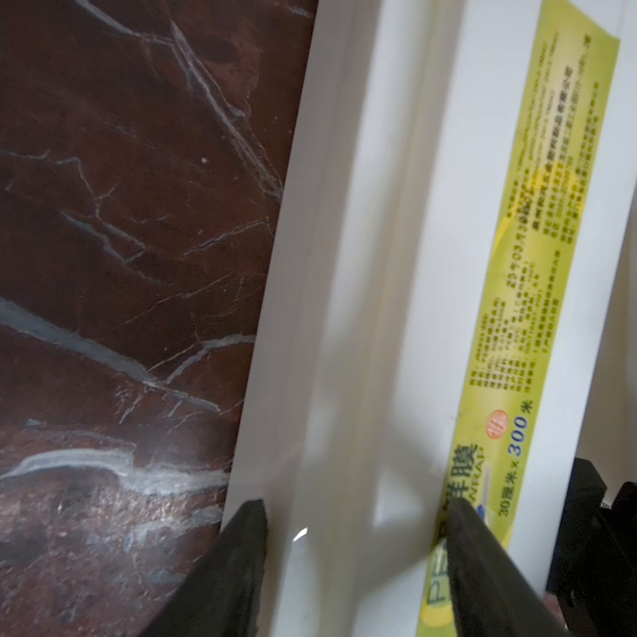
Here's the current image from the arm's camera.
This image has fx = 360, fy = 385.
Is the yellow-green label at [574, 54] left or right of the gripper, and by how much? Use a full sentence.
Compared with the fingertips, the yellow-green label at [574, 54] sits off to the side by 52 mm to the right.
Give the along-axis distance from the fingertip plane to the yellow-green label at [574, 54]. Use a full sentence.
Along where the gripper points, the separation between its tips and the yellow-green label at [574, 54] is 40 mm.
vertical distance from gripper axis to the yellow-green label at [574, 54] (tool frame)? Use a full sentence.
In the eye-in-hand camera, the up/down gap between the gripper's aim and the yellow-green label at [574, 54] is 102 mm up.
